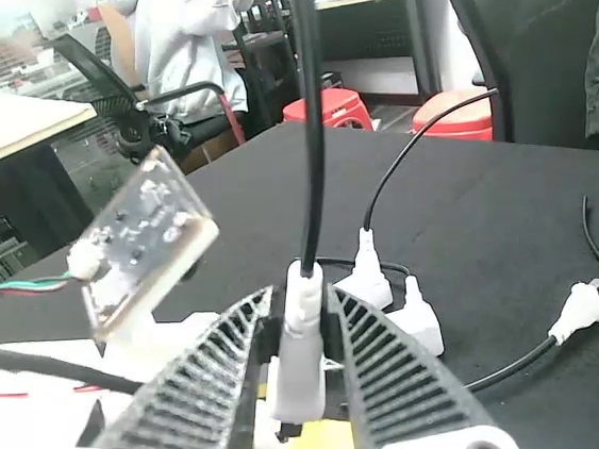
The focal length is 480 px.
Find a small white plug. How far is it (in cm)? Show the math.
Pixel: (582, 310)
Endpoints: (569, 295), (587, 327)
Size in the image = √((587 − 569)² + (327 − 295)²) = 37 px
True size ≈ 2.0 cm
Distance = focal length × true size / size in the image = 480 × 2.0 / 37 = 25.9 cm
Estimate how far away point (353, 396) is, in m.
0.09
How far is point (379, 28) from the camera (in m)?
2.24
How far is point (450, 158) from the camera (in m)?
0.53
